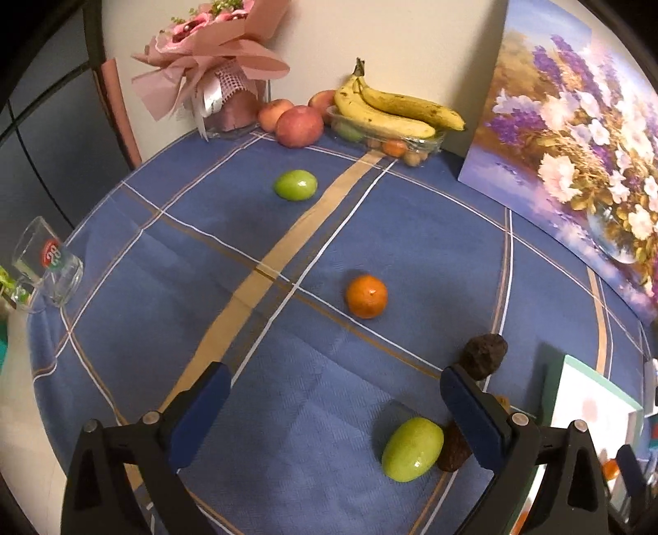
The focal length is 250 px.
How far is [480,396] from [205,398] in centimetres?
10.1

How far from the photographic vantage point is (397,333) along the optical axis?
0.210m

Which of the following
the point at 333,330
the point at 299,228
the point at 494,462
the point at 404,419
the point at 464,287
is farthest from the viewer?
the point at 299,228

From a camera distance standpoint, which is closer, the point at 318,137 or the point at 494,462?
the point at 494,462

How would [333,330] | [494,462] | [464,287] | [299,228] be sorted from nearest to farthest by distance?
[494,462] → [333,330] → [464,287] → [299,228]

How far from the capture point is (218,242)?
0.824 ft

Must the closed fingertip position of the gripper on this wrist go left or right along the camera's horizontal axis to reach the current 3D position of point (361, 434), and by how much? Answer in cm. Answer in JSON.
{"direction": "right", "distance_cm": 2.2}

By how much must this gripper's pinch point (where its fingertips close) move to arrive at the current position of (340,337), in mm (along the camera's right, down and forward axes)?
(7, 5, 76)

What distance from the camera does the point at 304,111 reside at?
1.056 feet

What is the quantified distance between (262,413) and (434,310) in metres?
0.175

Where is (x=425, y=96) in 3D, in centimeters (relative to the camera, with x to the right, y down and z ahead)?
(16.0, -33.2, 31.7)

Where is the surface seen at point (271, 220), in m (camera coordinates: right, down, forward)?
(-0.068, -0.077, 0.268)

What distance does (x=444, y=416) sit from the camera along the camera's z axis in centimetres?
17.4

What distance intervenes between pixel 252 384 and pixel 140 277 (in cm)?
18.4

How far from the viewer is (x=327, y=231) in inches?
10.30

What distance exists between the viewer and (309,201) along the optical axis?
285mm

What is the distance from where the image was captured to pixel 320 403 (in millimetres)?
179

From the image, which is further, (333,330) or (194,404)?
(333,330)

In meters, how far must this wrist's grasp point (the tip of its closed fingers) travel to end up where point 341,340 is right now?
0.075

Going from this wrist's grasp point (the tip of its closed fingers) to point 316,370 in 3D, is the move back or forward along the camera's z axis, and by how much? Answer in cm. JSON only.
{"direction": "forward", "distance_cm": 6.2}

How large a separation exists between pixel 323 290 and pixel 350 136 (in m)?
0.281

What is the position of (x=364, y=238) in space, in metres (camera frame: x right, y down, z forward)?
(0.033, -0.054, 0.259)

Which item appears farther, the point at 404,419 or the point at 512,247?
the point at 512,247

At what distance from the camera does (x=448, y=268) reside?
244 mm

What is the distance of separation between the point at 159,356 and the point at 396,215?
0.291 m

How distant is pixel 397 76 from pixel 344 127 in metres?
0.148

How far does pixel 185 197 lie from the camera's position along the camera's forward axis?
29.2 centimetres
